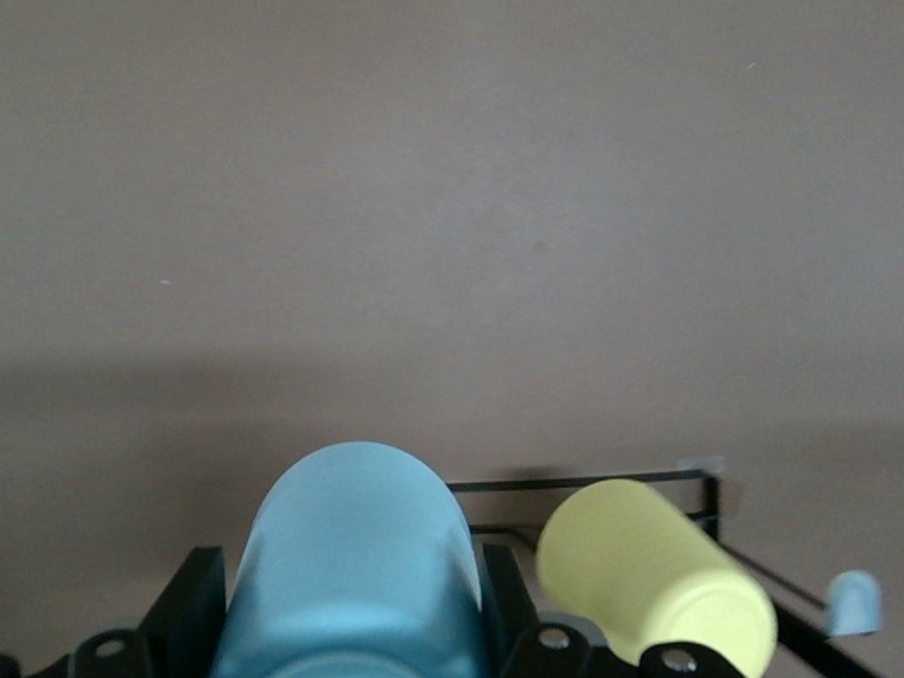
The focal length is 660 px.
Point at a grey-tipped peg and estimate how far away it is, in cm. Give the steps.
Pixel: (852, 600)
Endpoints: (854, 570), (854, 634)
Span in the image = 634 − 570 = 64 px
True span ≈ 2.6 cm
Distance from the camera = focal length × true span ÷ span in the image = 660 × 2.6 ÷ 64 = 26.8 cm
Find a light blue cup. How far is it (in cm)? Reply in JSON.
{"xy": [357, 581], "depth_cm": 13.1}
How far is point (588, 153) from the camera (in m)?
0.402
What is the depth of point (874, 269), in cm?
43.2
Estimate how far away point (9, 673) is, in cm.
10.4
